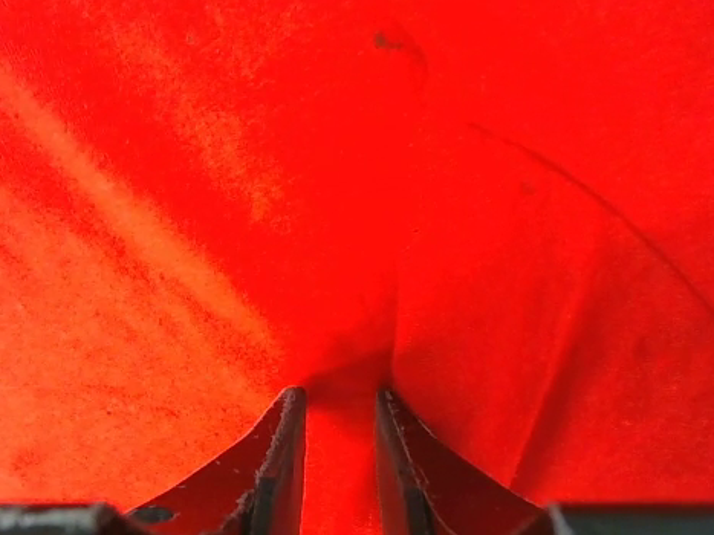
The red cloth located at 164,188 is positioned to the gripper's left.
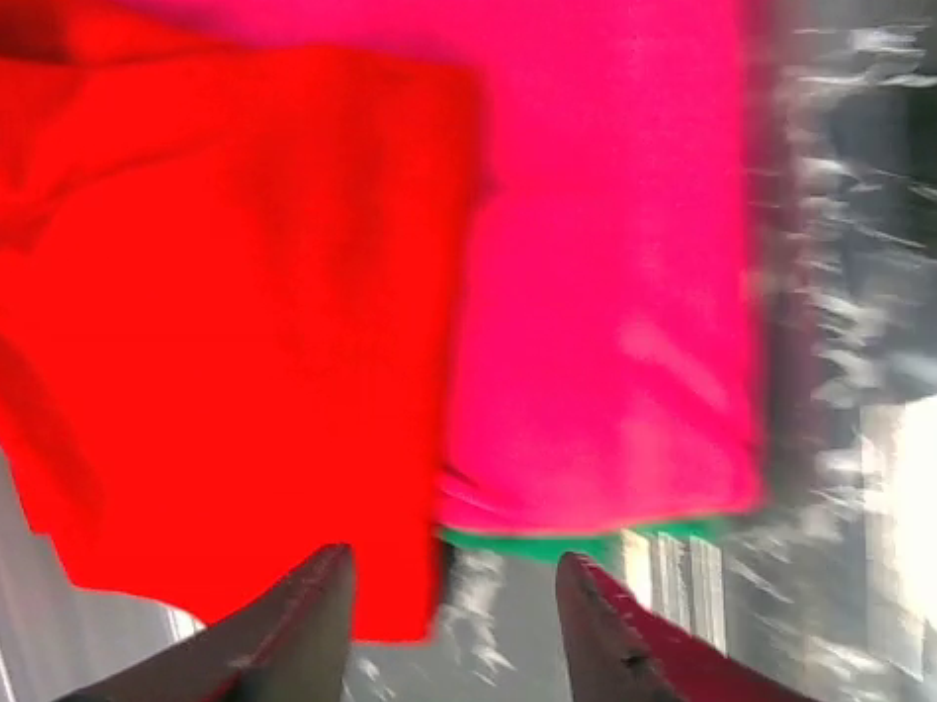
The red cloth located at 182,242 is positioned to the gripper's left.
